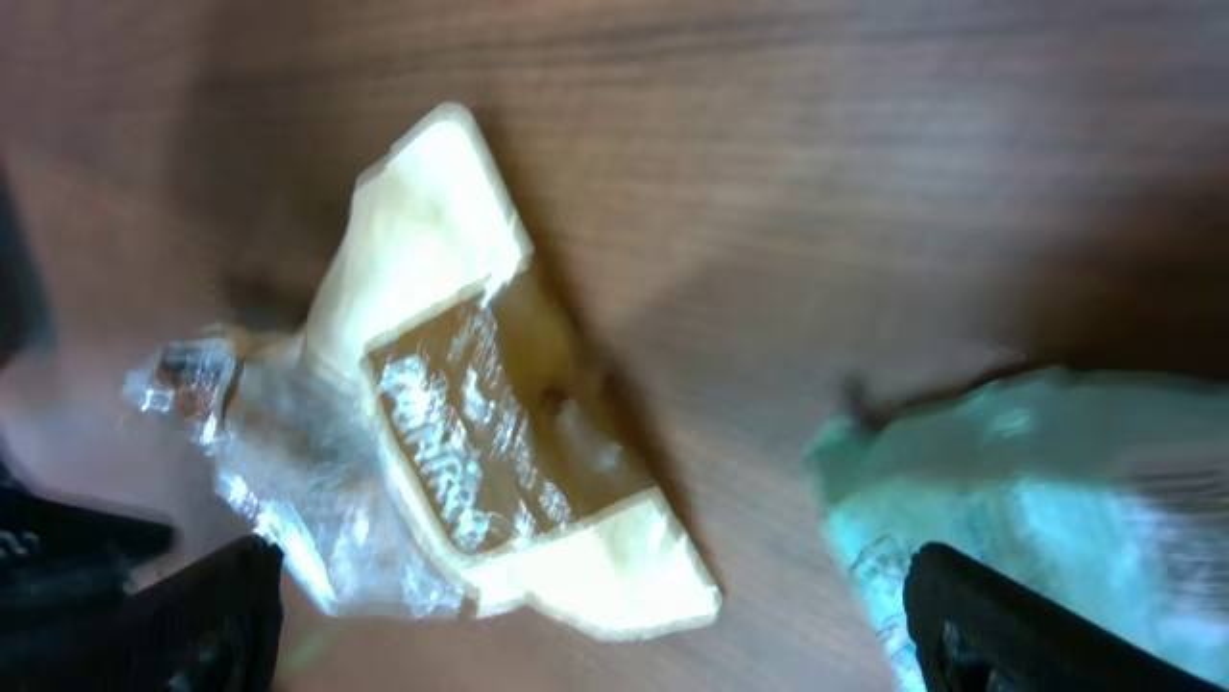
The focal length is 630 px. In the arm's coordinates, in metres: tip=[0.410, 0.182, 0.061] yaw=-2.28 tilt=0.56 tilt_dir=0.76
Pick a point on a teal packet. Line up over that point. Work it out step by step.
Teal packet: pixel (1057, 471)
Spot straight below the gripper: (760, 402)
Error right in the image ≈ 0.057 m
Error up in the image ≈ 0.011 m (measured parallel to the ground, though from here the point appears below the landing spot)
Image right, in the arm's axes = (cos(yaw), sin(yaw)) = (cos(-2.28), sin(-2.28)) = (-0.651, -0.759)
Image up, in the arm's axes = (-sin(yaw), cos(yaw)) = (0.759, -0.651)
Move = error right × image right + error up × image up = 0.057 × (-0.651, -0.759) + 0.011 × (0.759, -0.651) = (-0.029, -0.050) m
Target = tip + move = (0.410, 0.182) + (-0.029, -0.050) = (0.381, 0.132) m
Distance to move = √((-0.029)² + (-0.050)²) = 0.058 m
Lined up before moving (within 0.02 m)? 0.058 ≥ 0.02, so no
